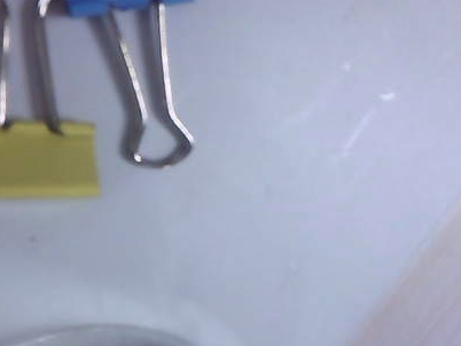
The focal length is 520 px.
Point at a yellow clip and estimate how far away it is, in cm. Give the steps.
Location: (22, 160)
Endpoints: (28, 122), (28, 197)
Apparent size = 197 − 122 = 75 px
True size ≈ 1.5 cm
Distance = focal length × true size ÷ apparent size = 520 × 1.5 ÷ 75 = 10.4 cm
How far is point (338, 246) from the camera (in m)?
0.14
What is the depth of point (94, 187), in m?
0.10
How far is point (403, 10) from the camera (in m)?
0.13
